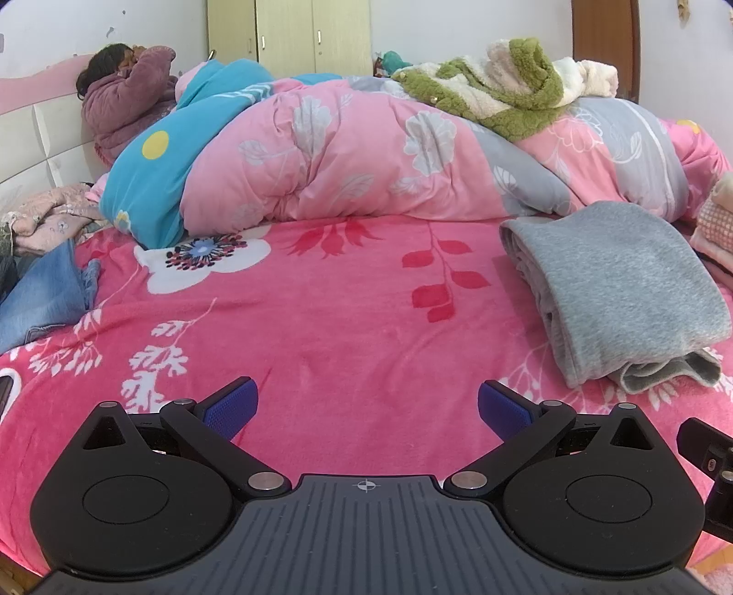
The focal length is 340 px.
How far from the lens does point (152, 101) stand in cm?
68.4

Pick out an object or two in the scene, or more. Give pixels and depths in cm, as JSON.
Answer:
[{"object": "bunched quilt", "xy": [367, 160], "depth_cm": 47.8}, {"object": "person", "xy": [124, 96], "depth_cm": 63.0}, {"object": "green-and-white fleece", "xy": [504, 87], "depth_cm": 44.6}]

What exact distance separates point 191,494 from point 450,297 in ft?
1.163

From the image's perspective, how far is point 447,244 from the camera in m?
0.492

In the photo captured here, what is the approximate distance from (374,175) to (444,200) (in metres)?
0.122

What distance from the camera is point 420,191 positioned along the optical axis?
516mm

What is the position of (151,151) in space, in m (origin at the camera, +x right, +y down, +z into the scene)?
(-0.373, -0.256, 0.465)

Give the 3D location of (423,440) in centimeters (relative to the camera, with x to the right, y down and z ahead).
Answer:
(3.9, 9.9, 22.5)

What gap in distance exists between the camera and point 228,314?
13.92 inches

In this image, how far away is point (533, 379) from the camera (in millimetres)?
268

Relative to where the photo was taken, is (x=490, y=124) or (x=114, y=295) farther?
(x=490, y=124)

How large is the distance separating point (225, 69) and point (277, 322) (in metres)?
0.684

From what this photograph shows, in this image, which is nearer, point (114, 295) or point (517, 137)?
point (114, 295)

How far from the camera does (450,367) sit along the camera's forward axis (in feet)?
0.935

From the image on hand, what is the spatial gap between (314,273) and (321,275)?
0.40 inches

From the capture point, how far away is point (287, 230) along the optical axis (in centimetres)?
52.8

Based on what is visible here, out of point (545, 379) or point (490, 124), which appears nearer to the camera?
point (545, 379)

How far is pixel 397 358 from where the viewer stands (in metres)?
0.298
